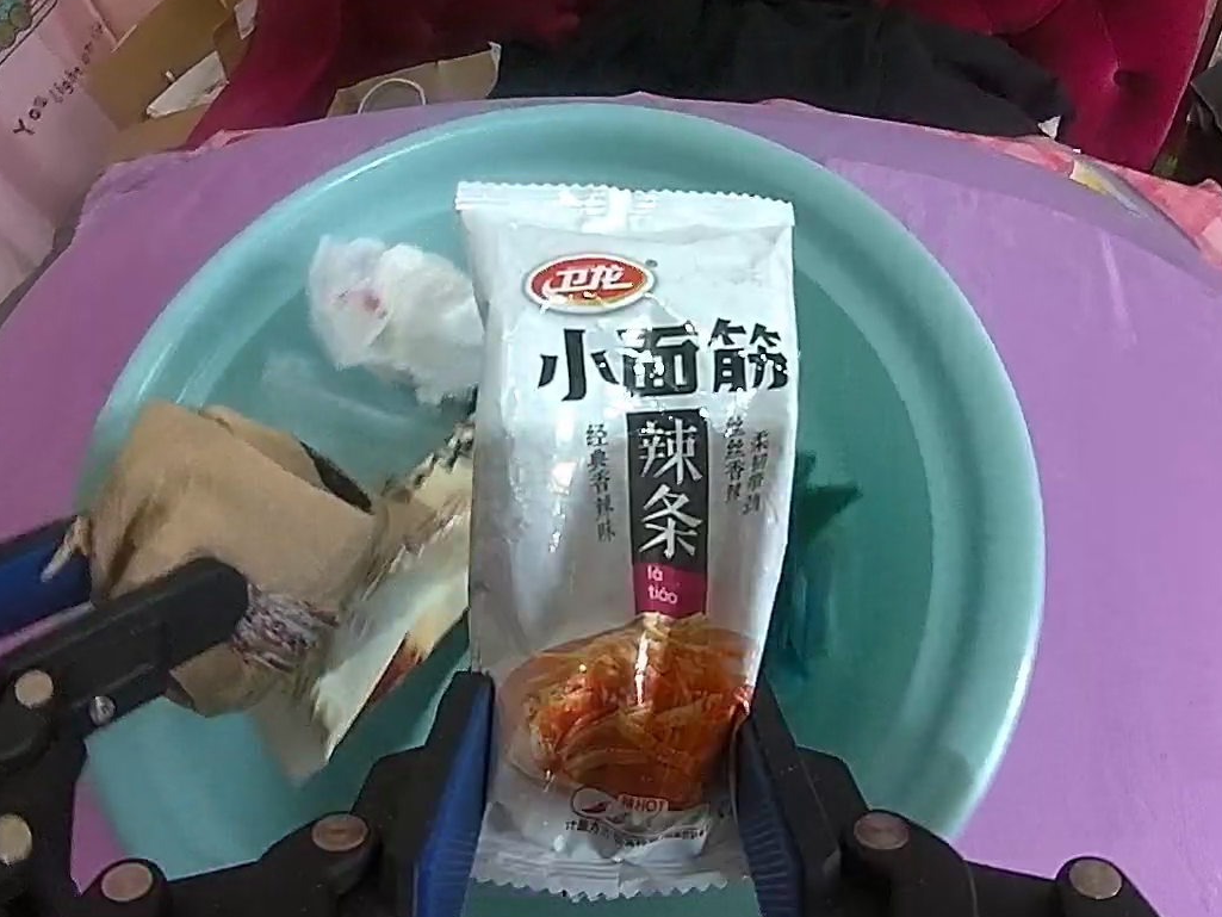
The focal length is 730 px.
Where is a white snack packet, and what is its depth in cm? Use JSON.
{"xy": [640, 318], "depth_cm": 12.1}
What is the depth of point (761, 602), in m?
0.11
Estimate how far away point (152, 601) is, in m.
0.11
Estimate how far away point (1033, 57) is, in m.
0.65
